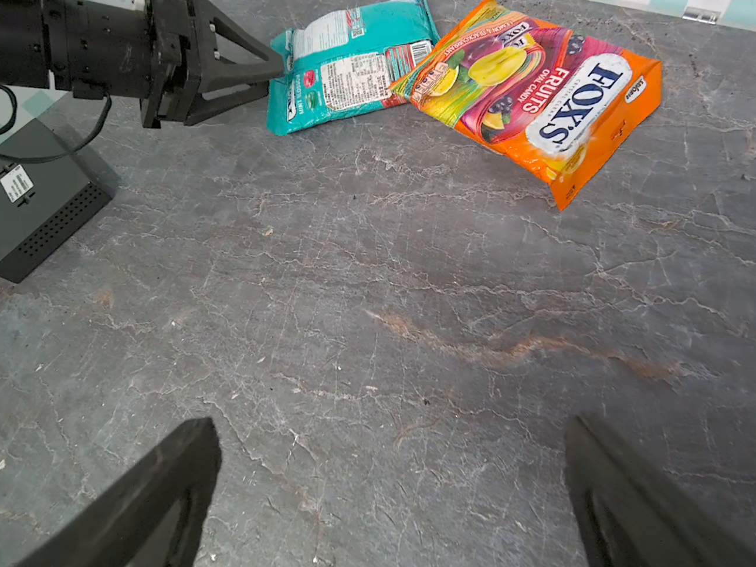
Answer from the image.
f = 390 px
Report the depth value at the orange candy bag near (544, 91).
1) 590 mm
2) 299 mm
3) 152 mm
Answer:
2
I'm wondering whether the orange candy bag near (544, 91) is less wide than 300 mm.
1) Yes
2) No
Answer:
1
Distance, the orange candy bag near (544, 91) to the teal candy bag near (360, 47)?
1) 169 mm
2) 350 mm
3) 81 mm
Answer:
1
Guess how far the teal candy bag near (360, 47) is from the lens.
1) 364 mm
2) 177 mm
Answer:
1
